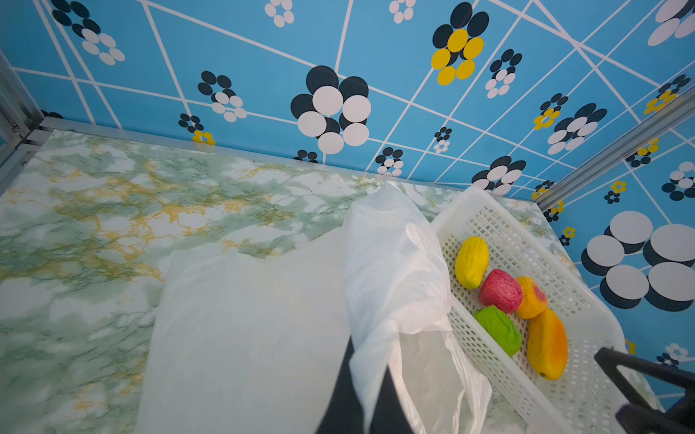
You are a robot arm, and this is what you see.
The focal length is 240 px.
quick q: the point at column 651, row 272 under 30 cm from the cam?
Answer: No.
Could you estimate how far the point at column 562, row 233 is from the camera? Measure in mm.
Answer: It's roughly 754 mm from the lens.
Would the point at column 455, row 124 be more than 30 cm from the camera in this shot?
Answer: Yes.
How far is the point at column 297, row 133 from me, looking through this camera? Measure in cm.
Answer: About 48.7 cm from the camera.
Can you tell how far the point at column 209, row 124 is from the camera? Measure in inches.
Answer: Depth: 17.5 in.
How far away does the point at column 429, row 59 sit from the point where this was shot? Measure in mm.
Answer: I'd say 415 mm.
